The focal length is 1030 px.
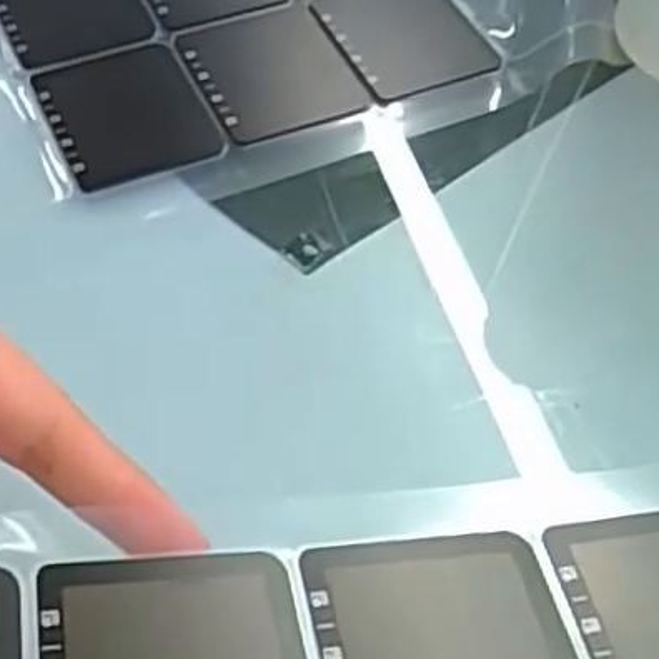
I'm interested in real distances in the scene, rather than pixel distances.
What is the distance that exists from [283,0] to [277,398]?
0.483 ft

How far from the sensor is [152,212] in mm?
313

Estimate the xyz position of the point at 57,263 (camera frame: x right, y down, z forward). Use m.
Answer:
(-0.083, -0.020, 0.307)

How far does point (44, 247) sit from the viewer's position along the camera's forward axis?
0.31 m

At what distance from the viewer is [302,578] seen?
0.21 metres

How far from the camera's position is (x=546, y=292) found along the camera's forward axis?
18.97 inches

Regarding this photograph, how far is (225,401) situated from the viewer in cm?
32.0

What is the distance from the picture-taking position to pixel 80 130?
320 millimetres

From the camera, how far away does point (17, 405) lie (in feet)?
0.66

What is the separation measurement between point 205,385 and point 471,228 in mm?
202

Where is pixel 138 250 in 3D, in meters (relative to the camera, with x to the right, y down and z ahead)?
(-0.058, -0.024, 0.310)

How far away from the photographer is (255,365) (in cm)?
31.6

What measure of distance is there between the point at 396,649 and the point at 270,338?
0.412 feet

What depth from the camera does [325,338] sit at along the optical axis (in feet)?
1.03

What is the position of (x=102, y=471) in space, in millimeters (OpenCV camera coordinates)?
(-47, 29, 209)

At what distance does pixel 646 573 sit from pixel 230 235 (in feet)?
0.49

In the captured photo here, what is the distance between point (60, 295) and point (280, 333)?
68 millimetres
